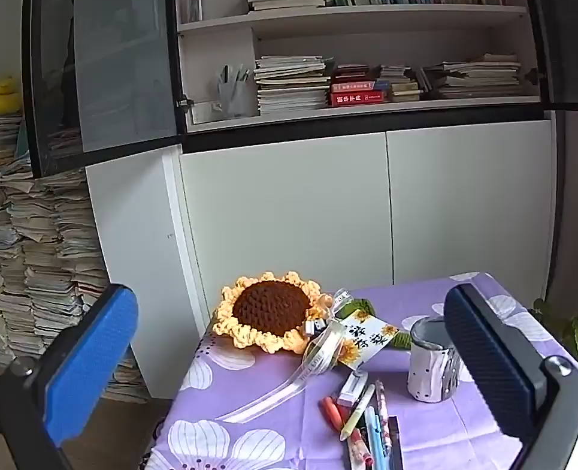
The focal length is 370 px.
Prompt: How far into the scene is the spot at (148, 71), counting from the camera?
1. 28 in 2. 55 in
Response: 1.

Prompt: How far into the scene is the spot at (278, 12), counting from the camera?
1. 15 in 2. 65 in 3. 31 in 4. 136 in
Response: 3.

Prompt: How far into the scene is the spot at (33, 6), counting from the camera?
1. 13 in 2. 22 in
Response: 1.

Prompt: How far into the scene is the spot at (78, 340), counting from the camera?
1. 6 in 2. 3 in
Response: 2.

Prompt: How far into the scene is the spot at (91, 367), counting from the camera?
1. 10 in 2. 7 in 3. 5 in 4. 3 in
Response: 4.

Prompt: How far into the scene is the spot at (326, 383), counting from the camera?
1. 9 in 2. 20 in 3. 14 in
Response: 2.

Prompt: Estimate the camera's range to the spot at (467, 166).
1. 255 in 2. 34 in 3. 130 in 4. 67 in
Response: 2.

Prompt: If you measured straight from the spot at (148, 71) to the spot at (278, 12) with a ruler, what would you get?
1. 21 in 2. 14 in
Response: 2.

